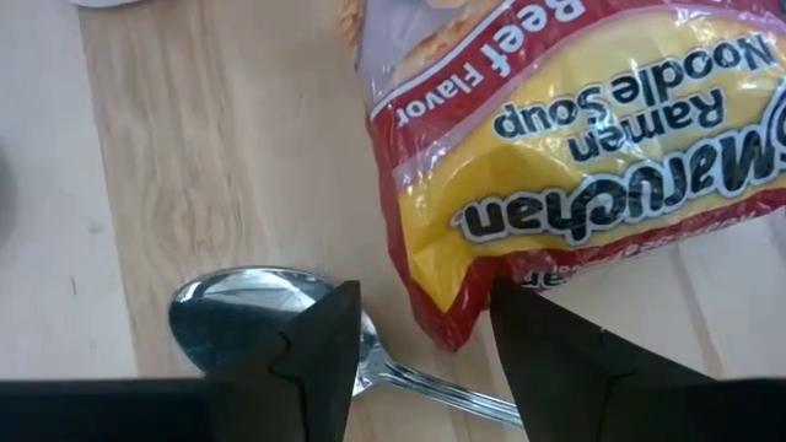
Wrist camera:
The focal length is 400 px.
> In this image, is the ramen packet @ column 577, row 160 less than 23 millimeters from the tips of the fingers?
No
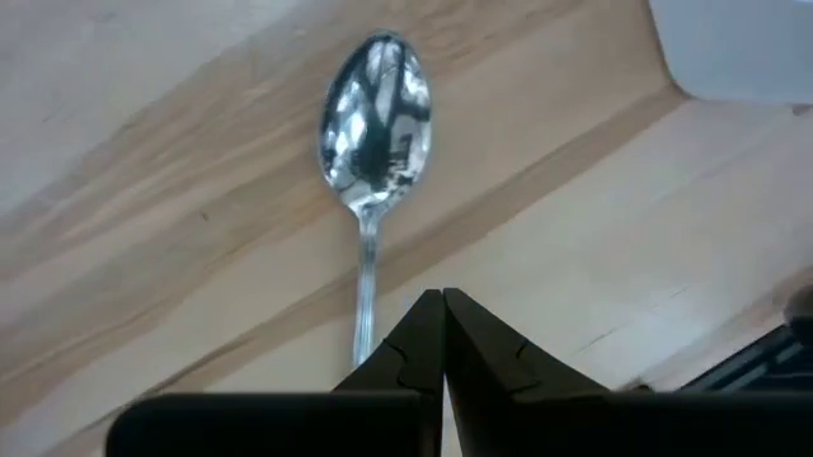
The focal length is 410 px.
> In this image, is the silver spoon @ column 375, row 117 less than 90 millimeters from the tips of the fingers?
Yes
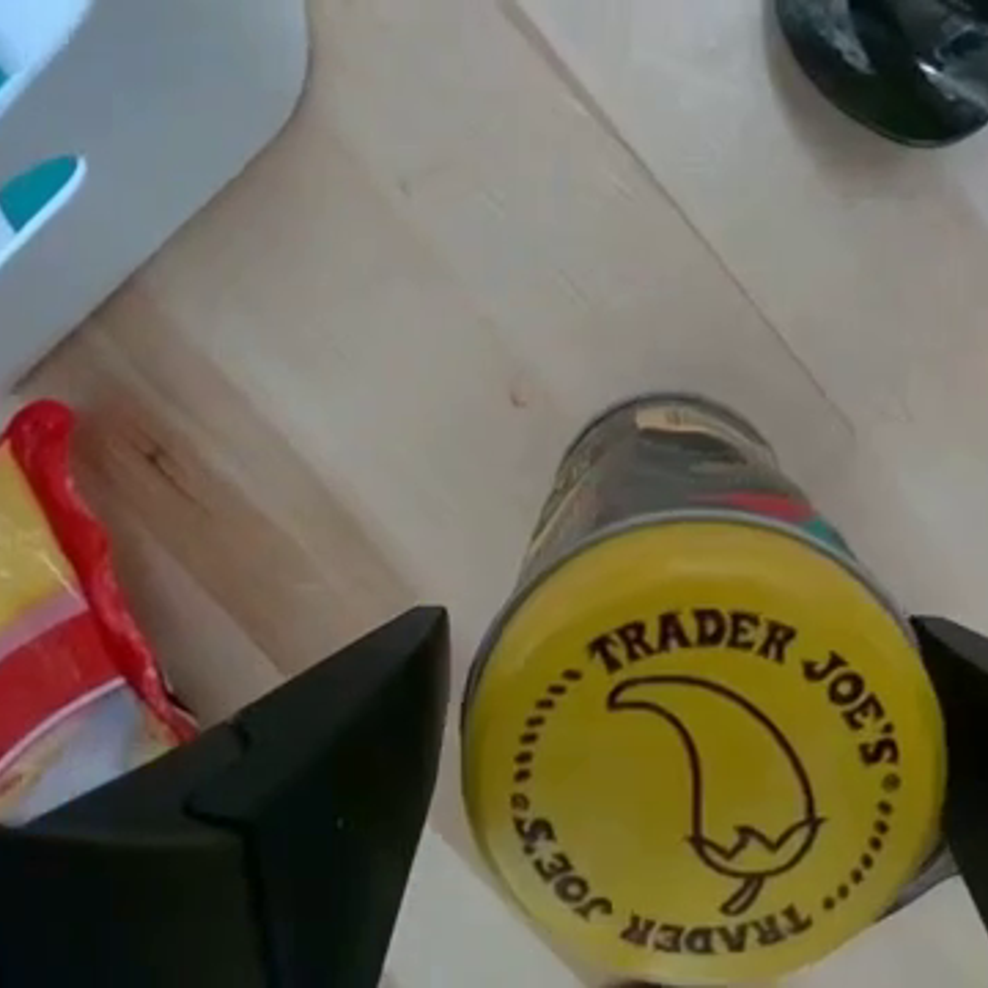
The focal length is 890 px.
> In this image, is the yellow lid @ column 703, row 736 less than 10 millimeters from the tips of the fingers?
No
